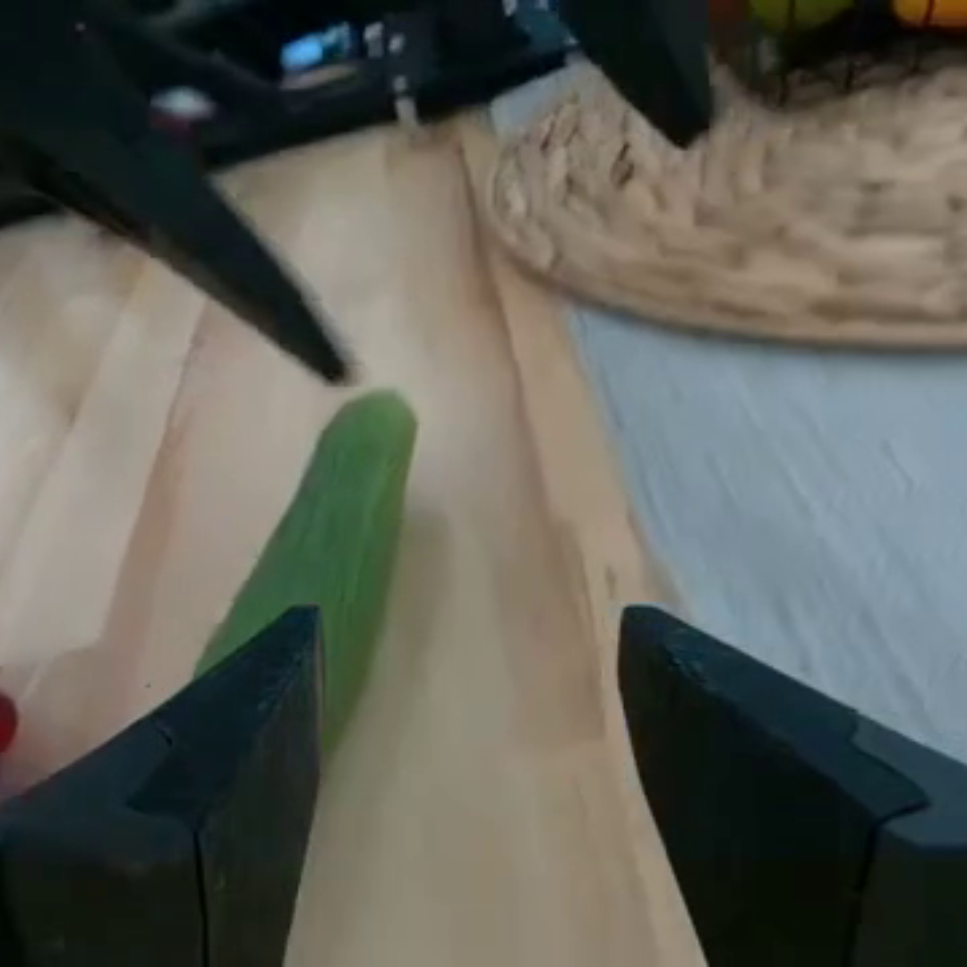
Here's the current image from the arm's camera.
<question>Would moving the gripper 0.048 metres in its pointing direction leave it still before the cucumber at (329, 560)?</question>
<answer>Yes</answer>
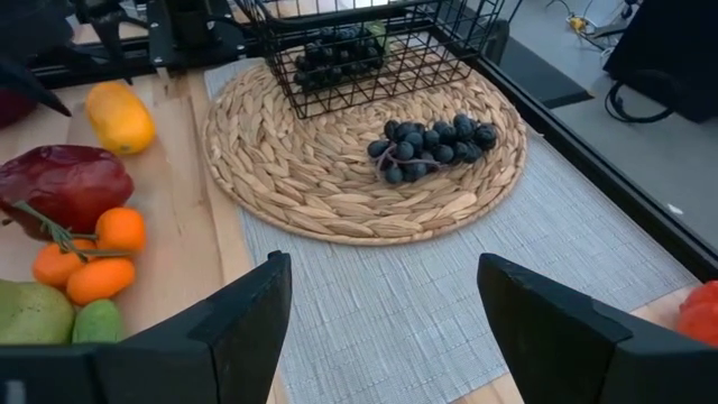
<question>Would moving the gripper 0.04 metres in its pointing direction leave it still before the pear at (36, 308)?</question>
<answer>Yes</answer>
